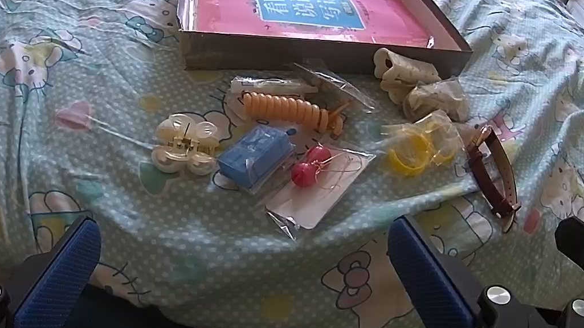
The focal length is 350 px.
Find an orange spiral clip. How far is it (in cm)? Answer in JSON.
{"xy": [292, 106], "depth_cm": 24.9}
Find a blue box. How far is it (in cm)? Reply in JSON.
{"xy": [254, 155], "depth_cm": 22.0}
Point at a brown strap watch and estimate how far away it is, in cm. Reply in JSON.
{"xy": [494, 175], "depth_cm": 24.8}
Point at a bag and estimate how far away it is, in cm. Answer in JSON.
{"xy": [414, 155], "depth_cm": 24.7}
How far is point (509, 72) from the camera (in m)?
0.365
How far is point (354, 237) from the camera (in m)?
0.206
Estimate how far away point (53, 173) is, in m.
0.230
